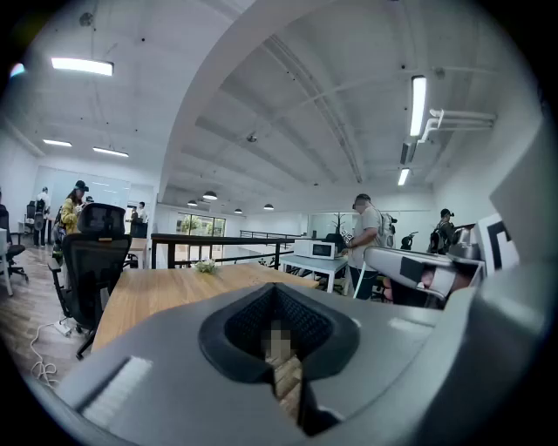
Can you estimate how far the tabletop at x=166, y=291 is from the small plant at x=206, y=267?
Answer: 40 cm or so.
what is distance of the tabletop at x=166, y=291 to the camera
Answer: I'd estimate 52 cm.
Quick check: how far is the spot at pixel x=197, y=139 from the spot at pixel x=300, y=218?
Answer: I'd say 536 cm.
